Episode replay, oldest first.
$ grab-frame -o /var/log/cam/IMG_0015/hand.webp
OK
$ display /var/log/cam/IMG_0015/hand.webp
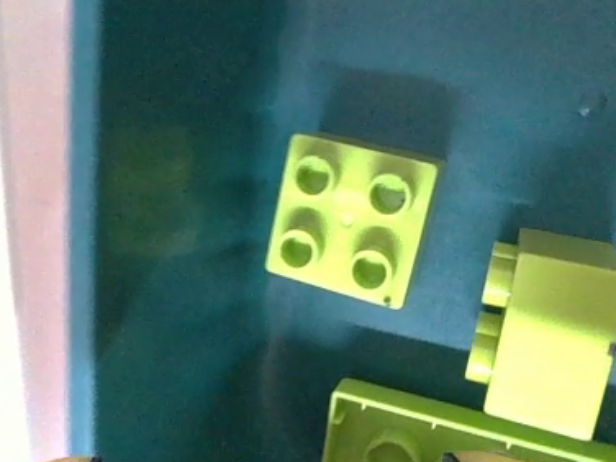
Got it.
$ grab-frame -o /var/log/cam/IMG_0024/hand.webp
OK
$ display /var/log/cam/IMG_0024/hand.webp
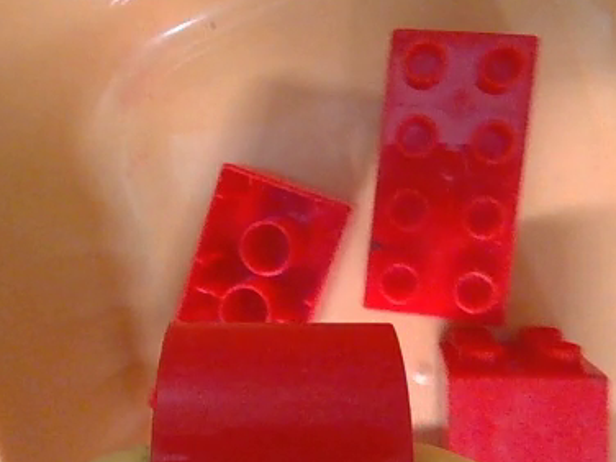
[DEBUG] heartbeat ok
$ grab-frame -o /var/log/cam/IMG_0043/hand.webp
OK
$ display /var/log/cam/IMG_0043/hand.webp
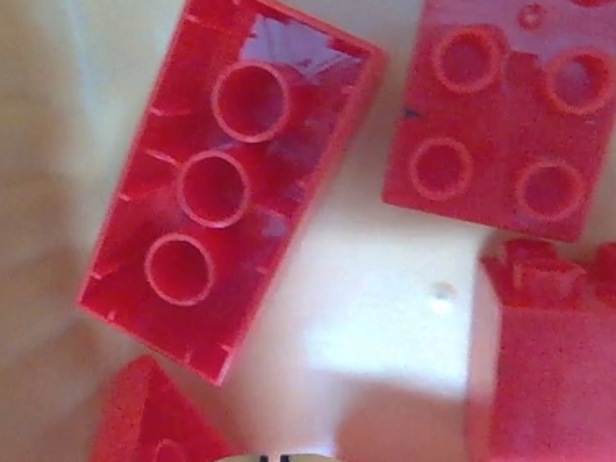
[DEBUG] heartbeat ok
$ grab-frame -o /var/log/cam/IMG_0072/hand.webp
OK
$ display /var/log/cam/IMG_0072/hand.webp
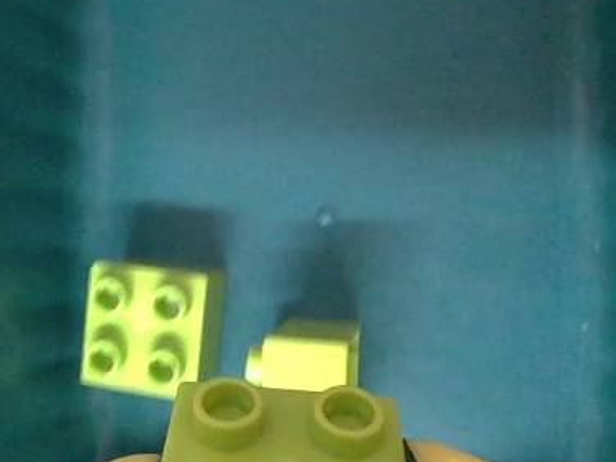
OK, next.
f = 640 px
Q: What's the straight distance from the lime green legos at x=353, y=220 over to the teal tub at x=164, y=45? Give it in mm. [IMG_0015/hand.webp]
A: 51 mm
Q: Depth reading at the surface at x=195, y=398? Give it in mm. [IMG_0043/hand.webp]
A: 138 mm
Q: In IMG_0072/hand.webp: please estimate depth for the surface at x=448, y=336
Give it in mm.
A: 167 mm
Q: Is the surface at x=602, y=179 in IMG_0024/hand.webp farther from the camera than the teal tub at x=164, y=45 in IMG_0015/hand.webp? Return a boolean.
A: True
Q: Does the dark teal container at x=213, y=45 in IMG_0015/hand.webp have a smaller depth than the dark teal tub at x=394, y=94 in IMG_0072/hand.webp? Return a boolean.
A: True
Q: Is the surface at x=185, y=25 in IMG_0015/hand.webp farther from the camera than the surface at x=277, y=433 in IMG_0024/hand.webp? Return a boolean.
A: True
